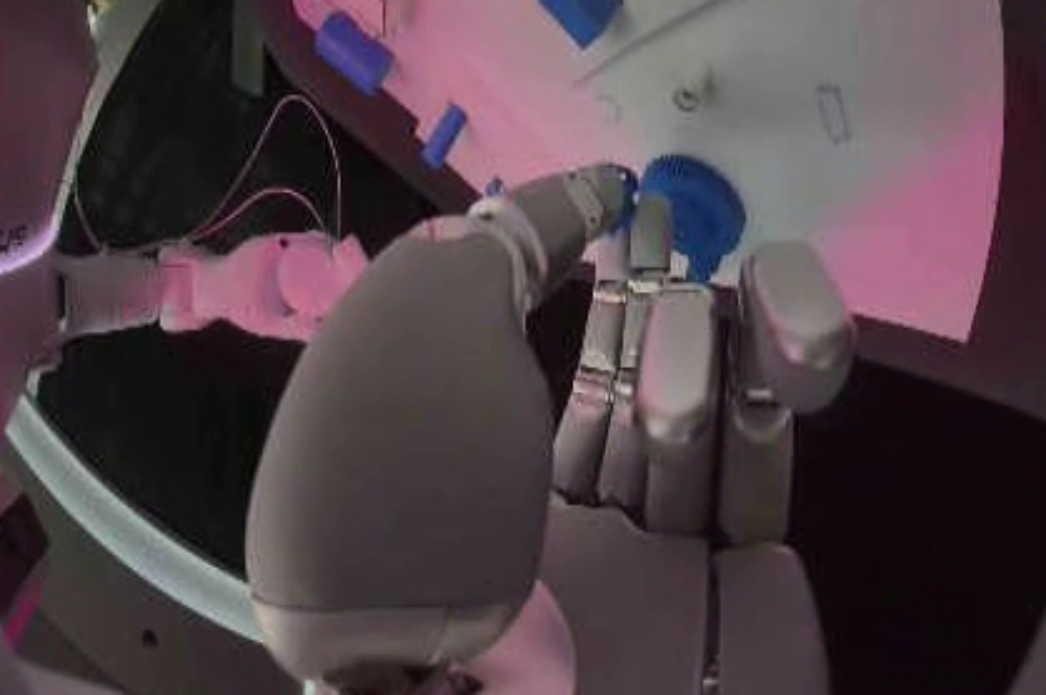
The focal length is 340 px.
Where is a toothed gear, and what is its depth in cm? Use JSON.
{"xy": [699, 206], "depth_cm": 15.0}
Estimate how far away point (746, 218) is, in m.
0.151
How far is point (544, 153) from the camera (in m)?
0.228
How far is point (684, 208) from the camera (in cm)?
15.3
